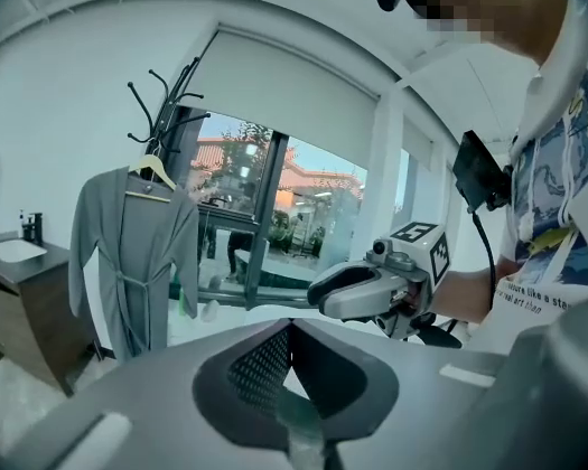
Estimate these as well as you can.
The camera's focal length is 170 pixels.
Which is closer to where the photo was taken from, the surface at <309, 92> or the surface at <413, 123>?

The surface at <309, 92>.

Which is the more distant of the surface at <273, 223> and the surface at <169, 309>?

The surface at <273, 223>.

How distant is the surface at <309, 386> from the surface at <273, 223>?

About 1.28 m.

